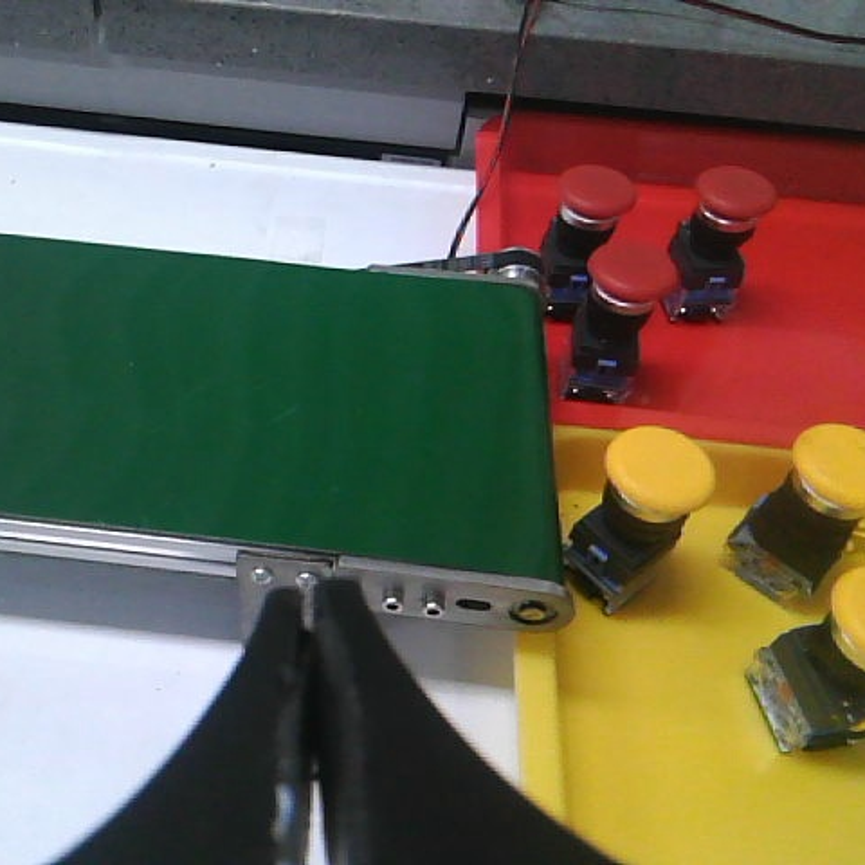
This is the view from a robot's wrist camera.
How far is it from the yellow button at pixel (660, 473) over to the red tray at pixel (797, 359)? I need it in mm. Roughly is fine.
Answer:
200
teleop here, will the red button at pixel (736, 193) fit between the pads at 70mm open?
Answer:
yes
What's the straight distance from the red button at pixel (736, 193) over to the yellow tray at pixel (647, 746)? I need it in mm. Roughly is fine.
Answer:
259
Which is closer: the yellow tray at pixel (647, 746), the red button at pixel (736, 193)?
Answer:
yellow tray
